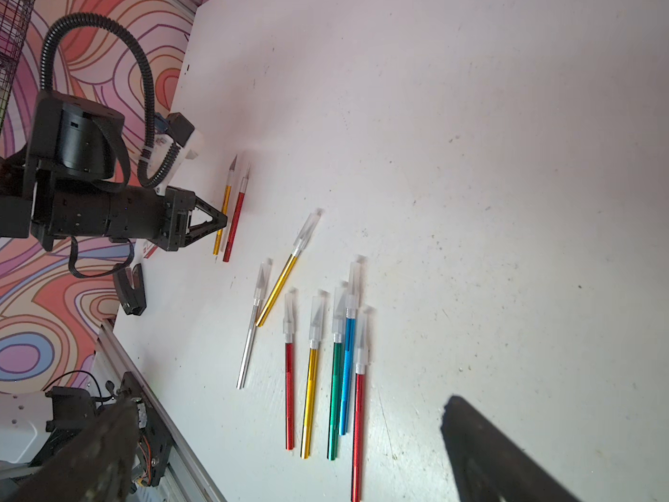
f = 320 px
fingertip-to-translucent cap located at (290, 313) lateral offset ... left: 0.5 cm
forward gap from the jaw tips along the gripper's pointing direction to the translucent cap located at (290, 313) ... 21.7 cm
